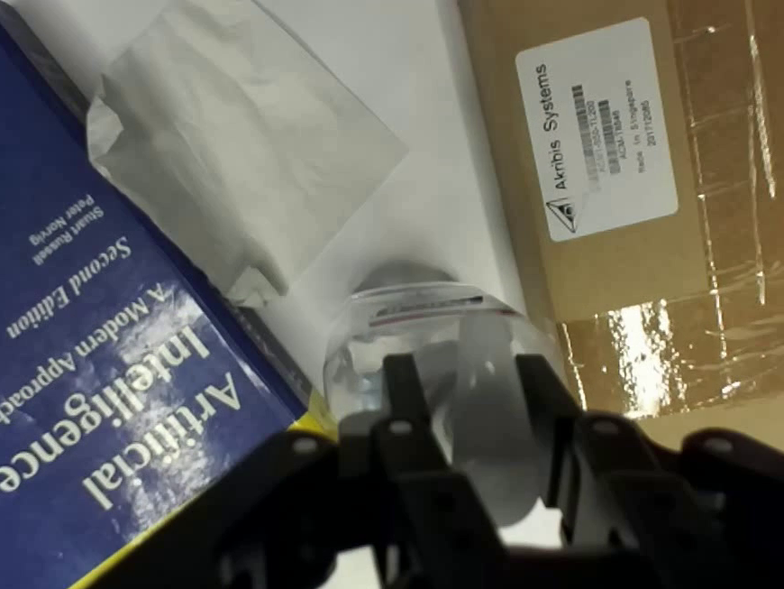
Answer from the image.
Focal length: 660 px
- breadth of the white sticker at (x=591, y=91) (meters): 0.053
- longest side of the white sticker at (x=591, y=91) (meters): 0.076
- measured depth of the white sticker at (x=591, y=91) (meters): 0.261
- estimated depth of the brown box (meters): 0.280
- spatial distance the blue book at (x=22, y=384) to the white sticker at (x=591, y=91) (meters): 0.261
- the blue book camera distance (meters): 0.279
